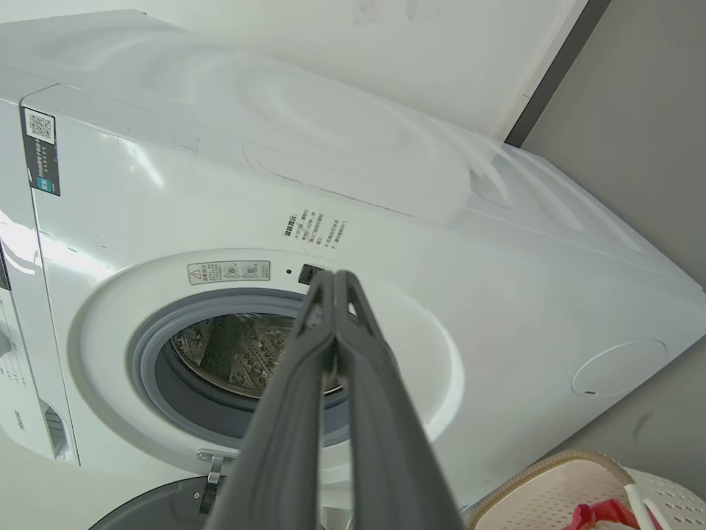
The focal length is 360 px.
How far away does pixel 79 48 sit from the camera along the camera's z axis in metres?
0.33

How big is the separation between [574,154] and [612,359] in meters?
0.45

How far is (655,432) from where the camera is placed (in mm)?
473

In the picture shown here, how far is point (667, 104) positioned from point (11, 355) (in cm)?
97.7

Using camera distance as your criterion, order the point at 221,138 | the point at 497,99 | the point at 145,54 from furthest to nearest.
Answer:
the point at 497,99
the point at 145,54
the point at 221,138

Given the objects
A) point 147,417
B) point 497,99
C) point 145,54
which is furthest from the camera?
point 497,99

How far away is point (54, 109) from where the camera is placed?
0.23 metres

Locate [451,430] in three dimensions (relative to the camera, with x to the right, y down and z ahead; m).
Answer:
(0.137, 0.234, 0.519)

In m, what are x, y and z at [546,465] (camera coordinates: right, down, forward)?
(0.231, 0.240, 0.442)

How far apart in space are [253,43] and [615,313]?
0.78 meters

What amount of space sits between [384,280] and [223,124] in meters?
0.20

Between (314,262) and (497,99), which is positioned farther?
(497,99)

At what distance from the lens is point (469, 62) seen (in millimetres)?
786

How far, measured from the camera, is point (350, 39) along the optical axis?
2.450 ft

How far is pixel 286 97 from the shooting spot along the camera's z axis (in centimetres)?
46.6

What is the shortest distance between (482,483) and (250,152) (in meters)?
0.68

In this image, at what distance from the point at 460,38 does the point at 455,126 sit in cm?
17.8

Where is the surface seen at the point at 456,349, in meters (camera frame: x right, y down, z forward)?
(0.113, 0.093, 0.409)

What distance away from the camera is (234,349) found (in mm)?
812

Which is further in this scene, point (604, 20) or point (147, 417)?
point (604, 20)

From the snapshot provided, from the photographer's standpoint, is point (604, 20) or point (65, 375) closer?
point (65, 375)

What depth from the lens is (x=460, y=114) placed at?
2.800 feet

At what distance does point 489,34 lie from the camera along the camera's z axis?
754 millimetres
